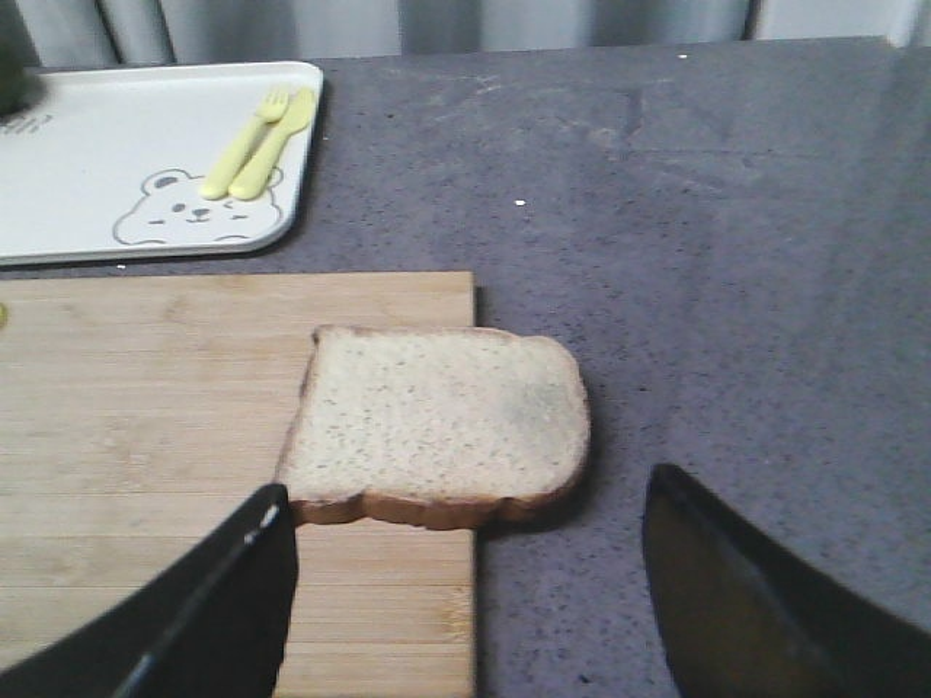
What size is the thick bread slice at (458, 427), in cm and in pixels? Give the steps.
Physical size ~ 13.4 cm
Edges: (292, 426), (588, 429)
Size in the image = sqrt((588 - 292)**2 + (429 - 426)**2) = 296 px
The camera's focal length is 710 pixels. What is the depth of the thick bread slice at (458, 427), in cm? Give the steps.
Depth = focal length * physical size / size in the image = 710 * 13.4 / 296 = 32.1 cm
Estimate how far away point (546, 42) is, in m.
0.695
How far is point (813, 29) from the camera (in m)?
0.663
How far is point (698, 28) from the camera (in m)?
0.683
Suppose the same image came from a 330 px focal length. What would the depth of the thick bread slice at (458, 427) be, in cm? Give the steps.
Depth = focal length * physical size / size in the image = 330 * 13.4 / 296 = 14.9 cm
